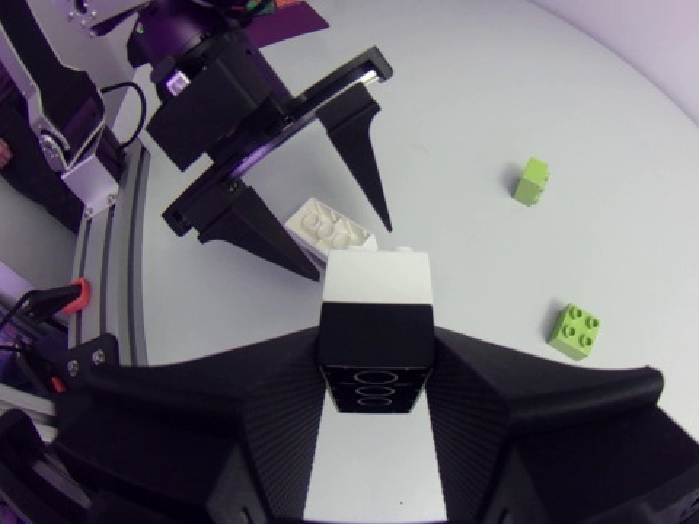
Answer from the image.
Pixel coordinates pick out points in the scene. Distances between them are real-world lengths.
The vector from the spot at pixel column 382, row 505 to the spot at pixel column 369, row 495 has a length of 12mm.
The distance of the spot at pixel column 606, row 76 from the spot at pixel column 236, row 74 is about 599mm.
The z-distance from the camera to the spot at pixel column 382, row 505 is 178mm.
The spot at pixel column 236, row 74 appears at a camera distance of 103mm.
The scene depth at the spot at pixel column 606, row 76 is 371mm.
